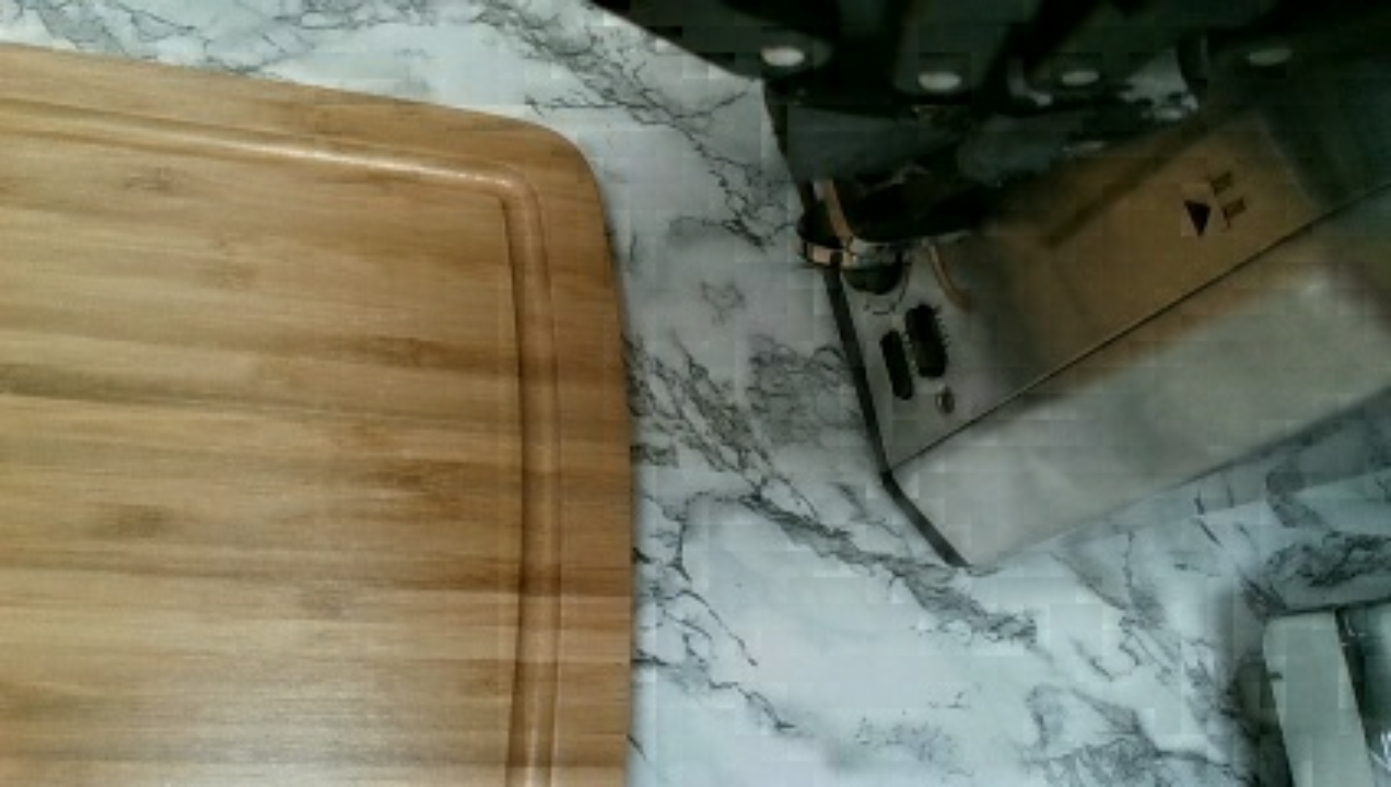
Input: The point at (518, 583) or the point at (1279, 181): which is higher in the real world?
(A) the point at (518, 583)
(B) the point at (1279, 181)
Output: B
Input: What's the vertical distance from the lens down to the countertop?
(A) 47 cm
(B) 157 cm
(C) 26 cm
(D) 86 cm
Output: C
